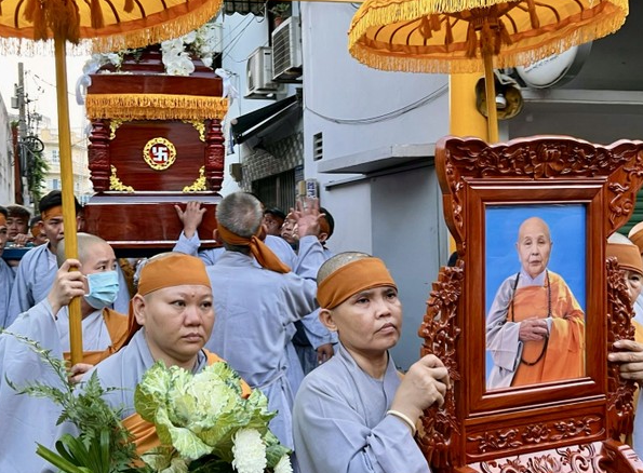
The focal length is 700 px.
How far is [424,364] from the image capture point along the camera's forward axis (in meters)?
1.91

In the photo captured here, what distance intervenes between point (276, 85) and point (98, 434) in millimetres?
10721

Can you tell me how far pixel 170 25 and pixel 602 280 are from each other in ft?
6.02

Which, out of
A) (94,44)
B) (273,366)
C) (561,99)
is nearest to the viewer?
(94,44)

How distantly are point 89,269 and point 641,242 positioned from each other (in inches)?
98.1

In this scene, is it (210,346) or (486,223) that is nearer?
(486,223)

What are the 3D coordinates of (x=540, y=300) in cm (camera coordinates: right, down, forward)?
(64, 19, 209)

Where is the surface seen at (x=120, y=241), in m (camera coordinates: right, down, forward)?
(-1.11, 0.03, 3.81)

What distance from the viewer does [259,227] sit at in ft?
12.3

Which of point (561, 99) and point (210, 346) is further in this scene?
point (561, 99)

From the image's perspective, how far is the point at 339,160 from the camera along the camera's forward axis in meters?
6.77

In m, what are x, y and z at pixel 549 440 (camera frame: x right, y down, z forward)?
(0.67, 0.60, 2.12)

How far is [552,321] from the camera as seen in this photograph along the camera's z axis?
83.1 inches

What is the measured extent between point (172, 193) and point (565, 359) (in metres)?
2.50

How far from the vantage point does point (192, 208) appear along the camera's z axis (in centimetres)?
389

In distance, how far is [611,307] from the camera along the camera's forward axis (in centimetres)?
224

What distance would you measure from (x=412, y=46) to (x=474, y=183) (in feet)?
5.18

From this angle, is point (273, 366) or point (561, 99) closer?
point (273, 366)

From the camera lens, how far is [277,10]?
11.6 m

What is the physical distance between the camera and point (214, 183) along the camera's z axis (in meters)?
4.10

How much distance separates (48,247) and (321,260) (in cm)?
182

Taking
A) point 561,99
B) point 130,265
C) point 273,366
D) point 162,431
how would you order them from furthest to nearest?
point 561,99 → point 130,265 → point 273,366 → point 162,431

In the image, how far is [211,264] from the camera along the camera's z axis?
14.3 ft
